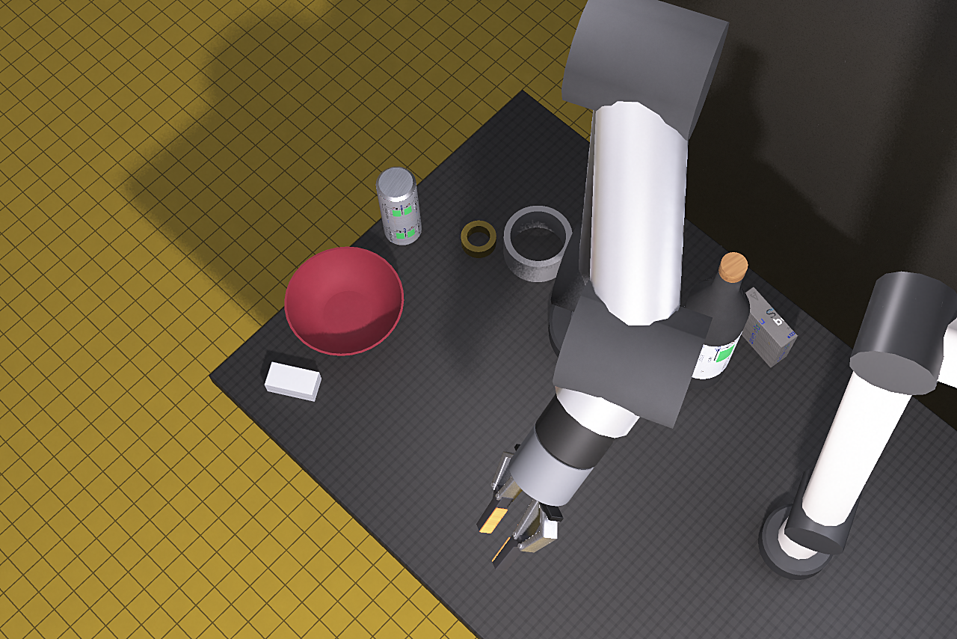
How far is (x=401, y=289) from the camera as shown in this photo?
1692mm

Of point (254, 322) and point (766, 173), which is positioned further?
point (254, 322)

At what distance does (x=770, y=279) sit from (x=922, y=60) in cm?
75.2

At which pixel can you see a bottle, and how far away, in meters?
(726, 316), 1.487 meters

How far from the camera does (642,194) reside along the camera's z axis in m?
1.09

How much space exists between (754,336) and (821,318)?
67.6 cm

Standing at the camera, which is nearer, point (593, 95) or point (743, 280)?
point (593, 95)

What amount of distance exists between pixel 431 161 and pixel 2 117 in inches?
35.79

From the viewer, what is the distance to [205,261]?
251.1 centimetres

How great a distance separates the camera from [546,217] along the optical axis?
1.75m

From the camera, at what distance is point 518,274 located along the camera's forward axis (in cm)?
174.3

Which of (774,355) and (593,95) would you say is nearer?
(593,95)

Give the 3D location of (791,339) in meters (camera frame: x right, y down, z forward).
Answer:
(0.402, 0.025, 1.626)

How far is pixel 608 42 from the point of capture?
1.06m

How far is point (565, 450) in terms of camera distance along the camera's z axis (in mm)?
1176

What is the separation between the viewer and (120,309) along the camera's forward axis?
2.47 m

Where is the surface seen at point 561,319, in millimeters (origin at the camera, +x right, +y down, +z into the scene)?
(111, -1, 1684)

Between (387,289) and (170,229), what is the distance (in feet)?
3.17
